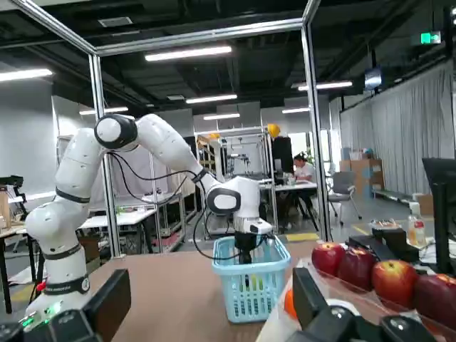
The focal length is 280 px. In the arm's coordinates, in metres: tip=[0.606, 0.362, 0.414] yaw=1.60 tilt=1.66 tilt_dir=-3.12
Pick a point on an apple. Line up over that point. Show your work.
Apple: at (395, 277)
Where the gripper would land: below the picture
Offset right in the picture ≈ 0.275 m
Offset up in the picture ≈ 0.306 m
Picture right, in the arm's axes = (cos(yaw), sin(yaw)) = (cos(1.60), sin(1.60)) = (-0.029, 1.000)
Picture up, in the arm's axes = (-sin(yaw), cos(yaw)) = (-1.000, -0.029)
Move = offset right × picture right + offset up × picture up = 0.275 × (-0.029, 1.000) + 0.306 × (-1.000, -0.029) = (-0.314, 0.266) m
Goal = tip + move = (0.606, 0.362) + (-0.314, 0.266) = (0.292, 0.628) m
Distance to move = √((-0.314)² + 0.266²) = 0.412 m
Lined up before moving (within 0.02 m)? 0.412 ≥ 0.02, so no
